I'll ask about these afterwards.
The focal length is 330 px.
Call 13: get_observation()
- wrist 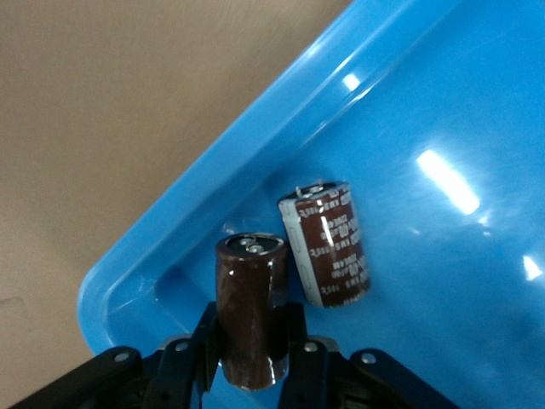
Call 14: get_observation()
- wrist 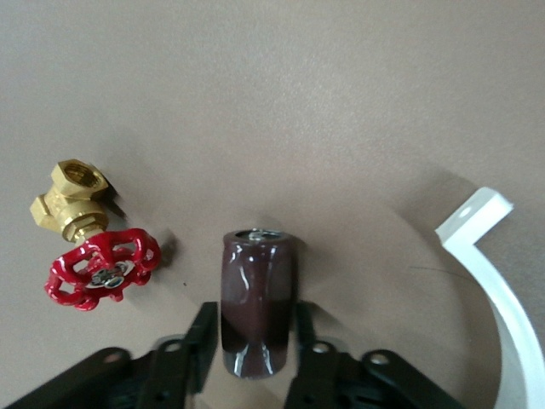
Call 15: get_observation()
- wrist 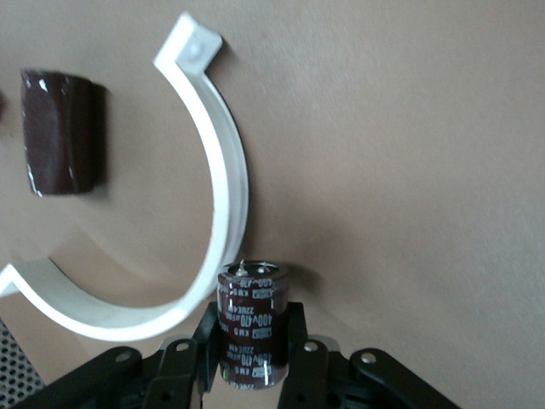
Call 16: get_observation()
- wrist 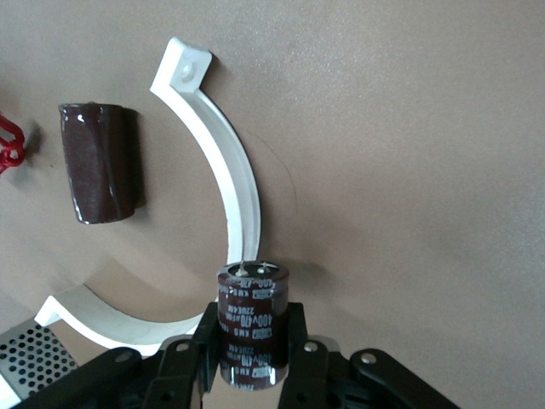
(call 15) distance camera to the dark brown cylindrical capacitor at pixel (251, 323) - 12.5 cm
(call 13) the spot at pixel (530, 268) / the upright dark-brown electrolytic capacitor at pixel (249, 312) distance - 12.4 cm
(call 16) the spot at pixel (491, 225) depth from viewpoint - 13.9 cm
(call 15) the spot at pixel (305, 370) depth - 10.0 cm
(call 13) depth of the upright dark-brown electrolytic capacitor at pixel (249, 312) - 13.2 cm
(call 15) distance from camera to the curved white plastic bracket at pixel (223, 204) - 14.8 cm
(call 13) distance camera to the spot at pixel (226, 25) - 13.9 cm
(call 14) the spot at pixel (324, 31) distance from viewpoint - 14.5 cm
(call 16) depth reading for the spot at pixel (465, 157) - 13.6 cm
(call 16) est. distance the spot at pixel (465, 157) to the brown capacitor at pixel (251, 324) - 11.0 cm
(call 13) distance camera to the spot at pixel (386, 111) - 13.5 cm
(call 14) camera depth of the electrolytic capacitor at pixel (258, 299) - 13.7 cm
